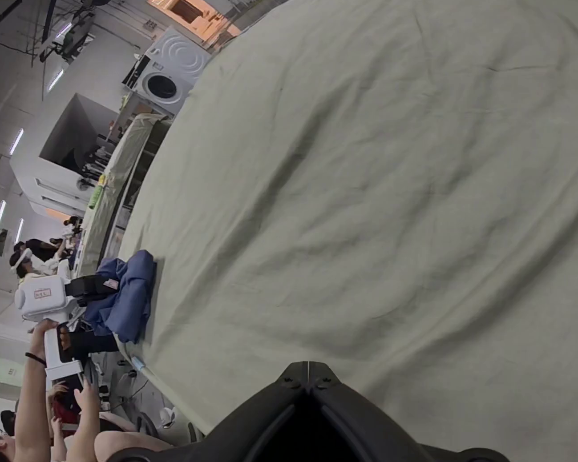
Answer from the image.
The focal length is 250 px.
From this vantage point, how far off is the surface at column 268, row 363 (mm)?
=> approximately 191mm
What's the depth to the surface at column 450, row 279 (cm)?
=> approximately 12.8cm
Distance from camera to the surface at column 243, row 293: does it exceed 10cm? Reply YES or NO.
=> YES
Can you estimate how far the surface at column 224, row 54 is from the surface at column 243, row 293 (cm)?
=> approximately 94.4cm
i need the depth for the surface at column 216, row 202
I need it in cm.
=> approximately 34.0cm
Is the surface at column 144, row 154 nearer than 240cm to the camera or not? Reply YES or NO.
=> YES
